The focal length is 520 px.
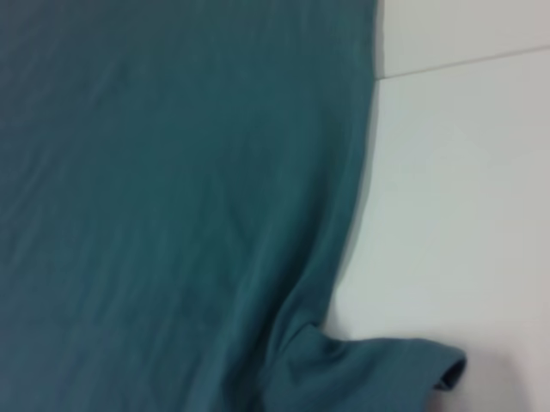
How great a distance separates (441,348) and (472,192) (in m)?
0.08

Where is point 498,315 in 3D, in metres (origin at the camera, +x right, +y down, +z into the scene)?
(0.095, 0.047, 0.227)

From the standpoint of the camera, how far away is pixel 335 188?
0.29m

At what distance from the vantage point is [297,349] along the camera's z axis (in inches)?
9.68

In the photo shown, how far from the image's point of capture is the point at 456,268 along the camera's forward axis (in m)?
0.24

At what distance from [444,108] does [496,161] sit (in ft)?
0.16

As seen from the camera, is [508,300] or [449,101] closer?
[508,300]

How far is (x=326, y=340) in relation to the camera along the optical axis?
246mm

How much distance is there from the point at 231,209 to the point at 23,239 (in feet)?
0.53

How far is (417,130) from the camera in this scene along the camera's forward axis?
298 mm

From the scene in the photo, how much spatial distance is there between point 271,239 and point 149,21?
0.31 meters

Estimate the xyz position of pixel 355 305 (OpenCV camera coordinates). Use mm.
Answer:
(36, 48, 253)

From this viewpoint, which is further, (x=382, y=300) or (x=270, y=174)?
(x=270, y=174)

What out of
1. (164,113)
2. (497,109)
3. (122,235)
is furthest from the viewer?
(164,113)

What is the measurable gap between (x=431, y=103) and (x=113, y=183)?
0.22 metres

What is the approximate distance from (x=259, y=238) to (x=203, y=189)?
63 millimetres

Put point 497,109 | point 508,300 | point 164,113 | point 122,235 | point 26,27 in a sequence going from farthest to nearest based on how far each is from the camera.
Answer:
point 26,27 → point 164,113 → point 122,235 → point 497,109 → point 508,300

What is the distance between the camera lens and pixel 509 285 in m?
0.23

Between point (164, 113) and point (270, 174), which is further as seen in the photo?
point (164, 113)

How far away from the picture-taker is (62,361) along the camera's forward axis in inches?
11.43

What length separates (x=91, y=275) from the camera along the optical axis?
0.32m

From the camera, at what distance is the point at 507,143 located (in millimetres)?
272

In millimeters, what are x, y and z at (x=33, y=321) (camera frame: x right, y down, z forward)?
(-148, 69, 316)
